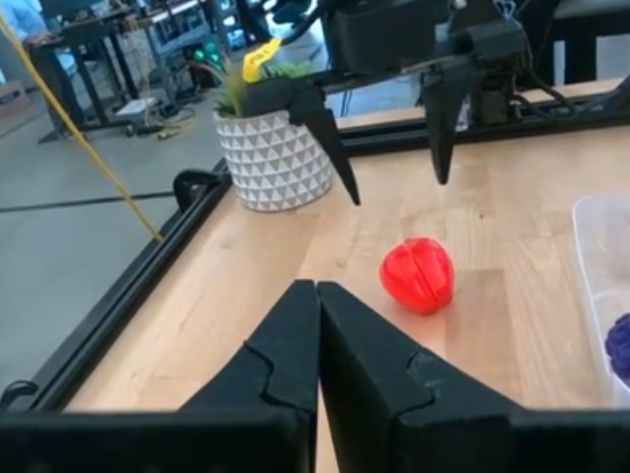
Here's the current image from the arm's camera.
Q: Looking at the picture, what's the actual width of the strawberry?
A) 242 millimeters B) 55 millimeters C) 116 millimeters D) 27 millimeters
A: B) 55 millimeters
Q: How far is the strawberry from where the picture was taken?
A) 407 millimeters B) 244 millimeters C) 146 millimeters D) 677 millimeters
A: A) 407 millimeters
